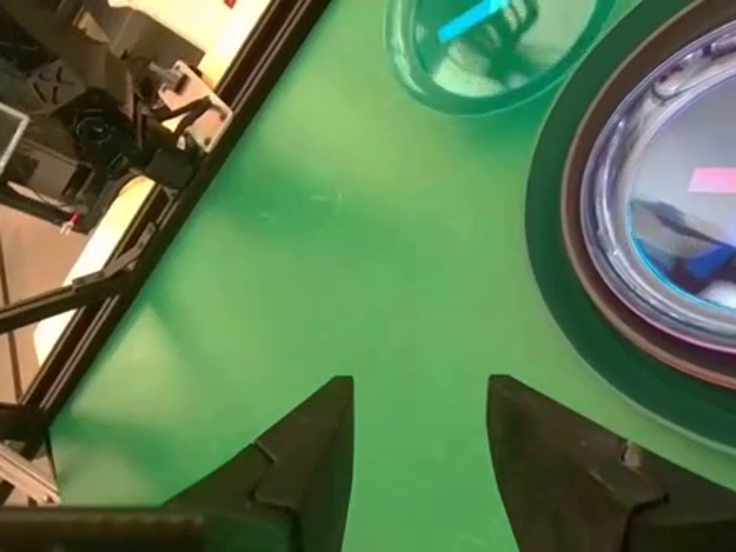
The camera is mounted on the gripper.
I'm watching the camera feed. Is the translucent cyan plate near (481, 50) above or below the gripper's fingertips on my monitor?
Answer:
above
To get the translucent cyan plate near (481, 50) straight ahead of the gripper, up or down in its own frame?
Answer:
up
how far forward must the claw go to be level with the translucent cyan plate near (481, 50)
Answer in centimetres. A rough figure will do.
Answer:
32 centimetres
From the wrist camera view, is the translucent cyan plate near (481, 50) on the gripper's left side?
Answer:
no
